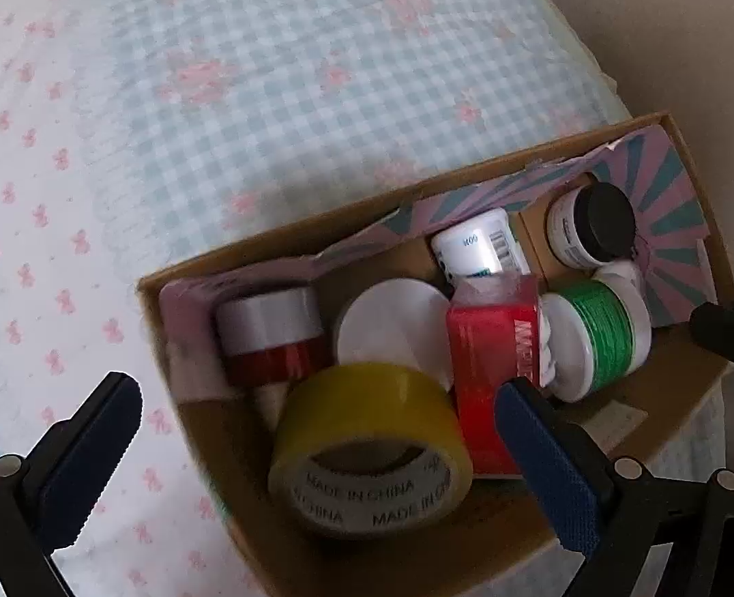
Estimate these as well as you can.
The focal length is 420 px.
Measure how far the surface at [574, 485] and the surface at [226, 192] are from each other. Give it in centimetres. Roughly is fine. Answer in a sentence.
Between the surface at [574, 485] and the surface at [226, 192], the distance is 22 centimetres.

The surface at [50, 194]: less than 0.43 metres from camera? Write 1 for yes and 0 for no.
1

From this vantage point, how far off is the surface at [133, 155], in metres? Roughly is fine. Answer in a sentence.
Looking through the camera, the surface at [133, 155] is about 0.21 metres away.

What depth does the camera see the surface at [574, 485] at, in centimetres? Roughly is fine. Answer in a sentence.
From the lens, the surface at [574, 485] is about 7 centimetres away.

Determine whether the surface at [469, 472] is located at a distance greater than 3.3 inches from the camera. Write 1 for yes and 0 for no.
1

